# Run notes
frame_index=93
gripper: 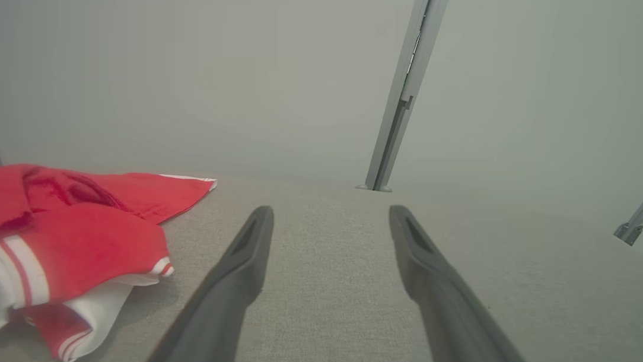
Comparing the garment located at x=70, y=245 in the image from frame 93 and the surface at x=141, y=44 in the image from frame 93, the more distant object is the surface at x=141, y=44 in the image from frame 93.
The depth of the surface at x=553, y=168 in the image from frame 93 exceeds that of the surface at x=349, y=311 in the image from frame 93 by 59.2 cm.
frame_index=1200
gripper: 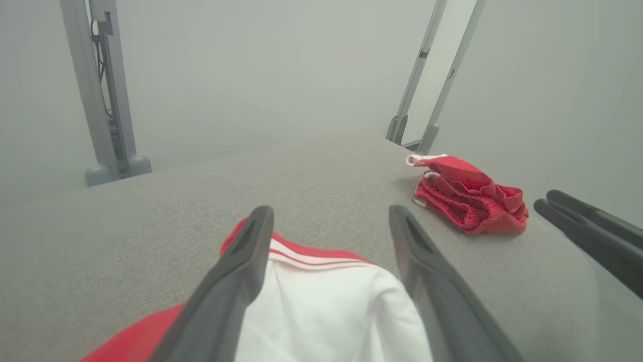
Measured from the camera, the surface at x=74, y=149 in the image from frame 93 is 72.7 cm away.
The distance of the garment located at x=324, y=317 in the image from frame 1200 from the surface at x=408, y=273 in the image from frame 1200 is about 7.3 cm.
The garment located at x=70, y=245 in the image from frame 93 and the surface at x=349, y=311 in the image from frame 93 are 22.8 cm apart.
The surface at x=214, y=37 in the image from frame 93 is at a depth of 64.3 cm.
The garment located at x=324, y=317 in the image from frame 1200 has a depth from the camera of 14.0 cm.
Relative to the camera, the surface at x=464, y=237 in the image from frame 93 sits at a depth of 41.5 cm.
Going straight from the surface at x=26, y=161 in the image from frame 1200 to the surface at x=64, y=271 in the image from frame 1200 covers 40.5 cm.
